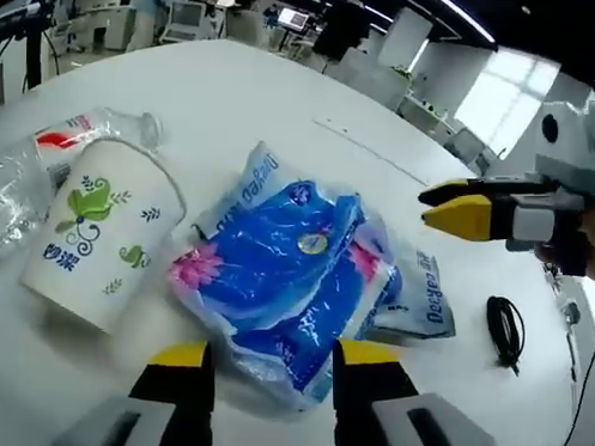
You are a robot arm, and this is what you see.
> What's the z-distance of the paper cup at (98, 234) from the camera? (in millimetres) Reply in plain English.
The depth is 76 mm.
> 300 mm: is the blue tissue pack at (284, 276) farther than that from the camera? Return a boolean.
False
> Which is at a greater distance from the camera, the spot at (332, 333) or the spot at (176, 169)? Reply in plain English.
The spot at (176, 169).
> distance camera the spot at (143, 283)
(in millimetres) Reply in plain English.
122 mm.
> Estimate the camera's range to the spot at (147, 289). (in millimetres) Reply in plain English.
Estimated at 121 mm.
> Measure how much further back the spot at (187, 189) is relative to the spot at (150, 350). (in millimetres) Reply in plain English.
By about 84 mm.
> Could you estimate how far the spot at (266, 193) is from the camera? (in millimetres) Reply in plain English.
192 mm or so.
